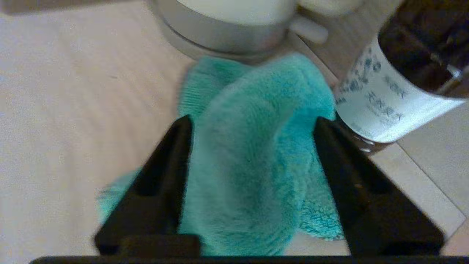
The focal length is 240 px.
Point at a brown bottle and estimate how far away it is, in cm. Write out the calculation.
Location: (404, 85)
Edge pixels: (374, 39), (453, 108)
Size in pixels = sqrt((453 - 374)**2 + (108 - 39)**2) = 105 px
Physical size ~ 5.7 cm
Distance from the camera = focal length * physical size / size in pixels = 240 * 5.7 / 105 = 13.0 cm
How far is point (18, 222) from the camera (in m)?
0.14
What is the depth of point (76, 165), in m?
0.17
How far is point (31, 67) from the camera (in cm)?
20.1
